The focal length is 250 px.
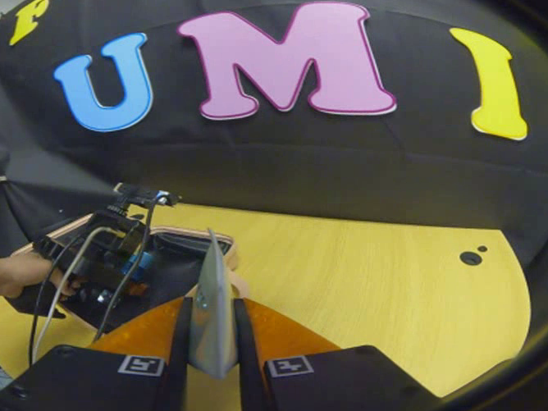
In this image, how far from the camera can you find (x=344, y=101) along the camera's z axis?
394 mm

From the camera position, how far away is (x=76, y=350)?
0.05 m

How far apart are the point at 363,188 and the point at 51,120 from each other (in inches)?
37.20

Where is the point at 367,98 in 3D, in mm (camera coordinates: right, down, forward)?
(184, -216, 378)

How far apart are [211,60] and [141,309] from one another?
523 mm

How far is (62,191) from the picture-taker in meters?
0.64

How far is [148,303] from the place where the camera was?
0.33 metres

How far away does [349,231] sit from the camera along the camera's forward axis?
535 mm

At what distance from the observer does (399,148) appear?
1.387ft

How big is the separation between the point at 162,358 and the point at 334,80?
0.47 m

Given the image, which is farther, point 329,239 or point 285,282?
point 329,239

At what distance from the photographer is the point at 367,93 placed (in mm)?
373

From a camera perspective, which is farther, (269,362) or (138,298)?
(138,298)

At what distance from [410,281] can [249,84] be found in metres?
0.51

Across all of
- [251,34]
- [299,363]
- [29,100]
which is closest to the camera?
[299,363]

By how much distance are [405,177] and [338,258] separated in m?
0.24

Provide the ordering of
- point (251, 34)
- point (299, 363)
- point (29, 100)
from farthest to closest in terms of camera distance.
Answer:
point (29, 100) → point (251, 34) → point (299, 363)

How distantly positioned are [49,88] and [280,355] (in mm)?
912

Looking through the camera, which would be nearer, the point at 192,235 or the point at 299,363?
the point at 299,363

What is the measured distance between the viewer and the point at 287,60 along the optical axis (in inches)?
14.38

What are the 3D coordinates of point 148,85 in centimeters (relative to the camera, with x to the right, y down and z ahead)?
(-26.1, -31.7, 44.4)

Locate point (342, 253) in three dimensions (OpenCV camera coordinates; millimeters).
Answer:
(141, 104, 471)

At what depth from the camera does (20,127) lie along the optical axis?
0.45 metres
